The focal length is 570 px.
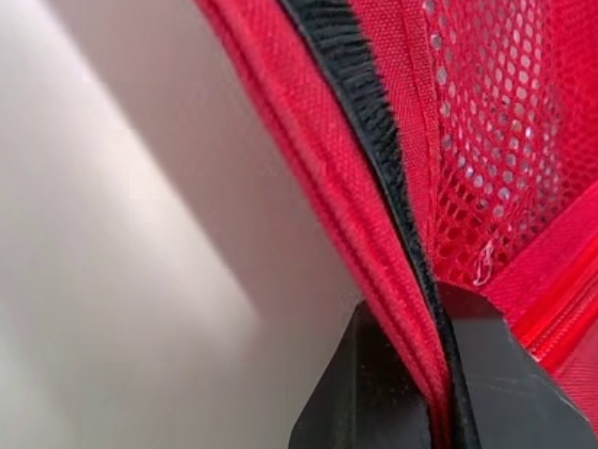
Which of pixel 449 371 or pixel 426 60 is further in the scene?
pixel 426 60

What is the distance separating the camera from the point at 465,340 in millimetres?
65

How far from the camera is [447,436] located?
0.207 ft

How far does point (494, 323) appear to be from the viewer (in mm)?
67

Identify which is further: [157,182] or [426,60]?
[426,60]

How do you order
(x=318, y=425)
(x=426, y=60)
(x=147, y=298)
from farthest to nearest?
1. (x=426, y=60)
2. (x=147, y=298)
3. (x=318, y=425)

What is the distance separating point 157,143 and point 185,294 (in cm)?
2.4

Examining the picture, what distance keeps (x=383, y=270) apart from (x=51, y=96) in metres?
0.054

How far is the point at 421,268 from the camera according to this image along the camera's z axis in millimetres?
71

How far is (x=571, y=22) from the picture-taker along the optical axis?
0.152 m

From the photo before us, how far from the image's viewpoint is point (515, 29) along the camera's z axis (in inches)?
5.34

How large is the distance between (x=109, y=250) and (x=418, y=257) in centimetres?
4.4

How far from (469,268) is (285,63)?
0.200 feet

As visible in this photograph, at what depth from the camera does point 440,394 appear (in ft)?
0.206

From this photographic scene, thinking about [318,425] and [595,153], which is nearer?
[318,425]

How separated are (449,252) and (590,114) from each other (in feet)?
0.238

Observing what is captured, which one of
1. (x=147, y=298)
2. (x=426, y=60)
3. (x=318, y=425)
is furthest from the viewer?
(x=426, y=60)

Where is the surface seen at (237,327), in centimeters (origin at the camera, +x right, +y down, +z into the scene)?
(-0.9, 1.6, 8.9)

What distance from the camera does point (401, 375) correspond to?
63 mm

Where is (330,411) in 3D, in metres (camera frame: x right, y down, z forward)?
(0.004, 0.021, 0.063)

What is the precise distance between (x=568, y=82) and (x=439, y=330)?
0.109 meters

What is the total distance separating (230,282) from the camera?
91 mm

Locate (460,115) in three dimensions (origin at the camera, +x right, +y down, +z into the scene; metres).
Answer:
(0.034, -0.023, 0.118)
